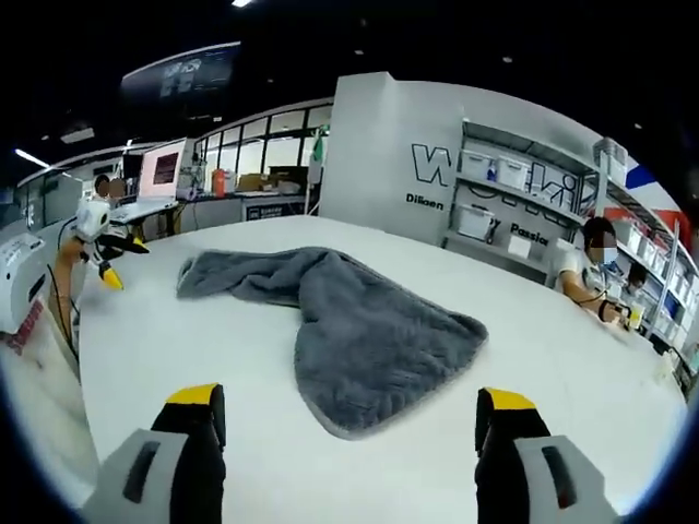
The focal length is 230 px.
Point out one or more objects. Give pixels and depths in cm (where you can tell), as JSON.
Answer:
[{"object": "person", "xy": [584, 271]}, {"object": "towel", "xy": [366, 338], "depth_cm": 31.2}]

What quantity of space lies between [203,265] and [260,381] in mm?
321

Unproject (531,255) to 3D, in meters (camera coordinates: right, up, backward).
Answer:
(1.929, 0.262, -1.897)

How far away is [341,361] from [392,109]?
9.617 feet

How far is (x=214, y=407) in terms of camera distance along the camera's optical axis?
7.5 centimetres

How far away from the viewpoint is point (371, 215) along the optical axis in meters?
2.66

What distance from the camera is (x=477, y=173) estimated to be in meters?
1.69

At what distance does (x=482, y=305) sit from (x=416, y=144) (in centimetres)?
239.1

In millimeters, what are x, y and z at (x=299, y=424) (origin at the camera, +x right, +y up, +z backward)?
(-49, -140, -189)

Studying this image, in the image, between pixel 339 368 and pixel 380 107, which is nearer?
pixel 339 368

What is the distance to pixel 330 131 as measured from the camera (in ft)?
8.52

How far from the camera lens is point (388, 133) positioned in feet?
7.57

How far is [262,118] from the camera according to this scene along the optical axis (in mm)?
3699

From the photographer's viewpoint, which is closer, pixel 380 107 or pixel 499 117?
pixel 499 117

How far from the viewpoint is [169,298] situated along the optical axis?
337 mm

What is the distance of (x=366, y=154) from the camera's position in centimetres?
249.1

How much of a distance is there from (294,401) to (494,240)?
251.2 centimetres

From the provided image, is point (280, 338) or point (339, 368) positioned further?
point (280, 338)
